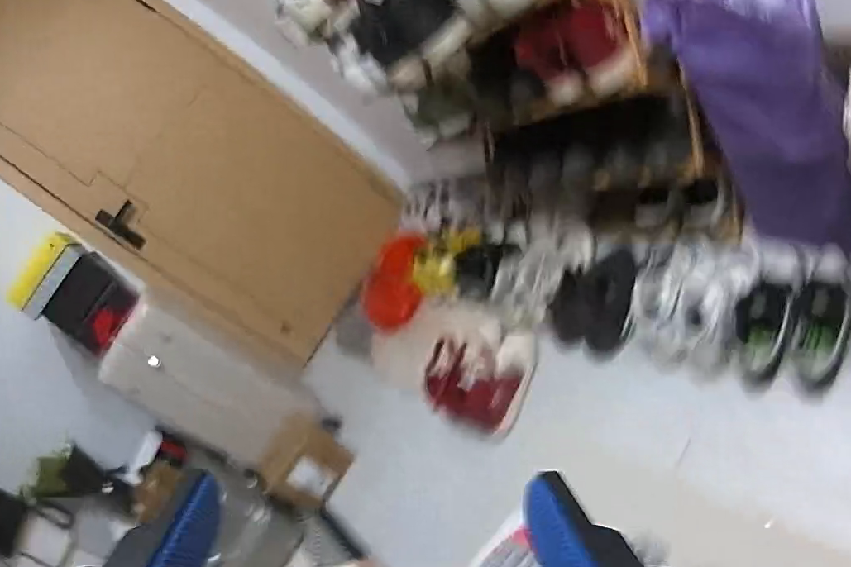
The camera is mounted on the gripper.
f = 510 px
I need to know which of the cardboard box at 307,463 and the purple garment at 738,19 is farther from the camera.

The cardboard box

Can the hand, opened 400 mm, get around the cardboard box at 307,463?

Yes

